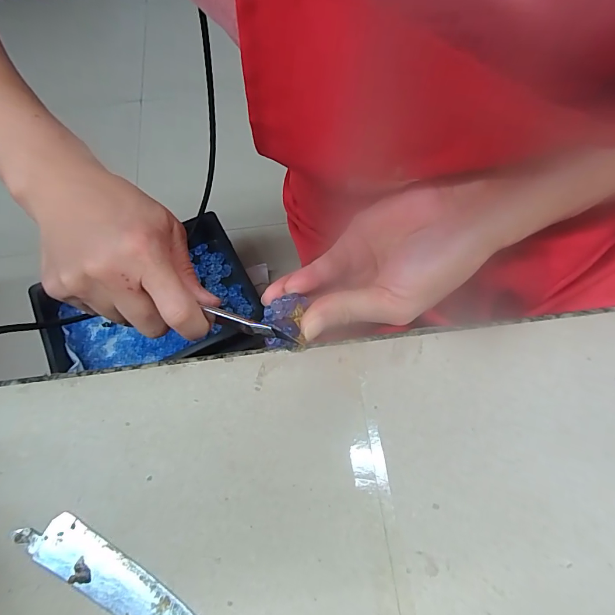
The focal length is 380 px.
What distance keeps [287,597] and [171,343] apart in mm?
744

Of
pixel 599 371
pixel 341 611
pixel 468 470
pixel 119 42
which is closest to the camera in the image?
pixel 341 611

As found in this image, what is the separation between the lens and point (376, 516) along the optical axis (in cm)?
17.5

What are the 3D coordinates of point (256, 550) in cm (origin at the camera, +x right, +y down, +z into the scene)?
(-2.4, 11.1, 16.9)

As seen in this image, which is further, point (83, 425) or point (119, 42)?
point (119, 42)

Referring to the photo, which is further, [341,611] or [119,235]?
[119,235]

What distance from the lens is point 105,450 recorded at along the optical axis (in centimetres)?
18.6

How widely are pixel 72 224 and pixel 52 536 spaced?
15.4cm

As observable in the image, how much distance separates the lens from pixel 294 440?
188mm

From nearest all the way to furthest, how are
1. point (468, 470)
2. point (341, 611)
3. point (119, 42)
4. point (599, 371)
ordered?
point (341, 611), point (468, 470), point (599, 371), point (119, 42)

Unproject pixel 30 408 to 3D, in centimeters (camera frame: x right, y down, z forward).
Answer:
(-14.6, 5.4, 19.5)

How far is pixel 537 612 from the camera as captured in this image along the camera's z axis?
0.160 m

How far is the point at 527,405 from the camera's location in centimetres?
19.5

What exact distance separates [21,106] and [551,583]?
0.368 metres

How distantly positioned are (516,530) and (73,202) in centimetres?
27.9

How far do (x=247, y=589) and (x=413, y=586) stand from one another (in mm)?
73

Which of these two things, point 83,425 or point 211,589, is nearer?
point 211,589

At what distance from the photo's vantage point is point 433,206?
0.188 meters

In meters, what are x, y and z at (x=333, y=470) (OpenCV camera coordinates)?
(0.013, 0.080, 0.183)

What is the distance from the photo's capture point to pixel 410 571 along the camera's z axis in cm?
16.7

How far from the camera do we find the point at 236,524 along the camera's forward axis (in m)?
0.173

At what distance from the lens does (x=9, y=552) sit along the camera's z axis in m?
0.167

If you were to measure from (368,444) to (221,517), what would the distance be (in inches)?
3.07
